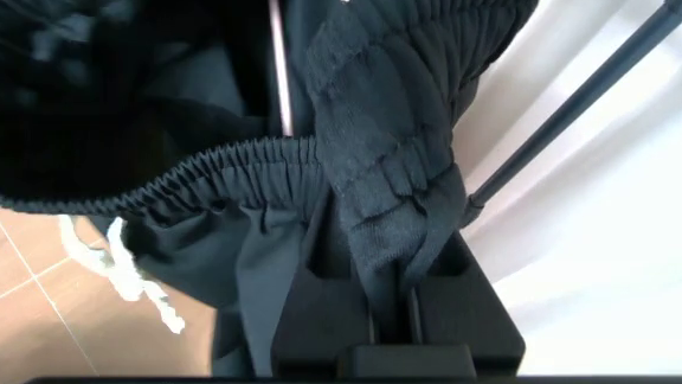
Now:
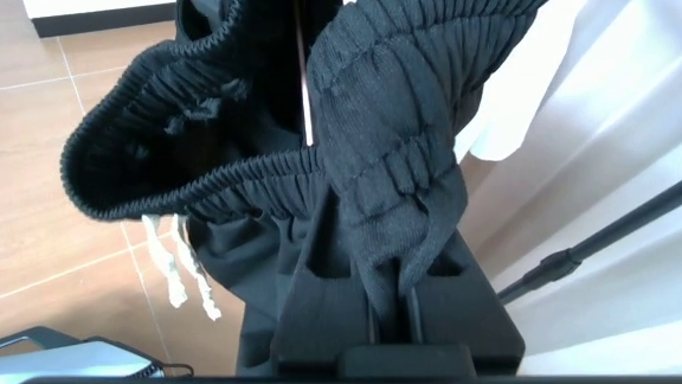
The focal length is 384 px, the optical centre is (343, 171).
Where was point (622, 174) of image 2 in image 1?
[516, 111]
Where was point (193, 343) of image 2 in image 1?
[130, 360]
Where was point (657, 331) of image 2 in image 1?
[565, 249]
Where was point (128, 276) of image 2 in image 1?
[38, 308]
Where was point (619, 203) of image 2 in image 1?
[518, 138]
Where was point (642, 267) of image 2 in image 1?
[546, 194]
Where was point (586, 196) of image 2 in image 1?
[489, 136]
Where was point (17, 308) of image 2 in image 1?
out of view
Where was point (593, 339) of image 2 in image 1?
[516, 268]
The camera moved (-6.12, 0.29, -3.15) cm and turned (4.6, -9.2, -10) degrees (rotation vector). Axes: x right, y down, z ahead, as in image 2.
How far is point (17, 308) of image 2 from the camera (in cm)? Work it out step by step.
Match in image 1: out of view, so can't triangulate
Estimated depth ≈ 99.3 cm
